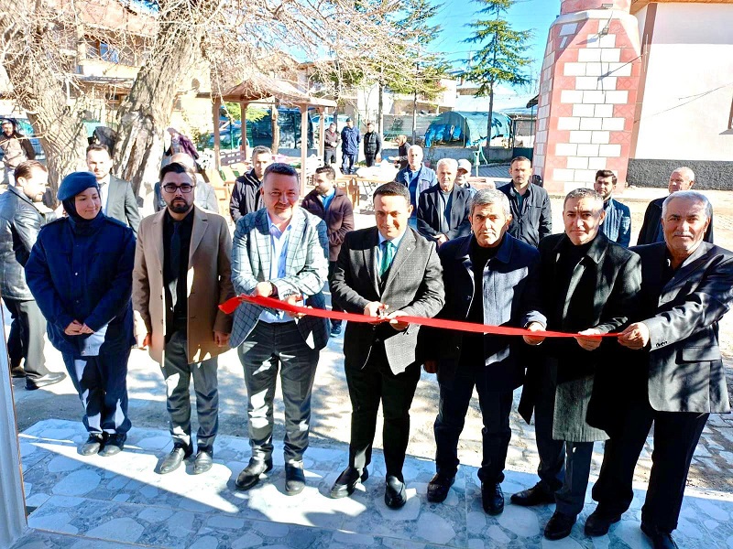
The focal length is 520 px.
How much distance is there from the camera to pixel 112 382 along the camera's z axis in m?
3.75

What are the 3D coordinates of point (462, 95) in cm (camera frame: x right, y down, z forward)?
(1014, -1896, 5494)

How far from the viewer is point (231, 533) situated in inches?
120

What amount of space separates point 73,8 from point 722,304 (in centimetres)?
714

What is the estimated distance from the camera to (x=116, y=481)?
351 centimetres

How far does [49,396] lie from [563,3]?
15185 mm

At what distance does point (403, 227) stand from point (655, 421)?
1.79 meters

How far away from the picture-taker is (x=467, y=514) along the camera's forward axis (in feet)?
10.6

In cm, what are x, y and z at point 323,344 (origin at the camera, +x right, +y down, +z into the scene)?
(-28, 45, 336)

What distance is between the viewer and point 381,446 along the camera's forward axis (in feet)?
13.7

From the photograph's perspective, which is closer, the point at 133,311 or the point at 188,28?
the point at 133,311

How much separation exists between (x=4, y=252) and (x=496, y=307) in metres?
4.42

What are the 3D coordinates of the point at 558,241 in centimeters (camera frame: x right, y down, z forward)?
(111, -19, 299)

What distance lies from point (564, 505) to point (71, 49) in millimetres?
7836

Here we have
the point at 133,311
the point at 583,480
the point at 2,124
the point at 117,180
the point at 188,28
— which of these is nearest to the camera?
the point at 583,480

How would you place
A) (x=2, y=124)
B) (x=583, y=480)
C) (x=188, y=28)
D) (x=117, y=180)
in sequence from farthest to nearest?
(x=2, y=124)
(x=188, y=28)
(x=117, y=180)
(x=583, y=480)

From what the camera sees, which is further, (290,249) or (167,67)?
(167,67)

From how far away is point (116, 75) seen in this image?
10977 mm

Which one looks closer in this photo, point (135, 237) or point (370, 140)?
point (135, 237)

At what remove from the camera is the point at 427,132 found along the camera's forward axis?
32.5 metres

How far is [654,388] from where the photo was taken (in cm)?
270

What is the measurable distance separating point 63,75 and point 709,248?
7.26 m

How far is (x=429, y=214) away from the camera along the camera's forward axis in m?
5.69
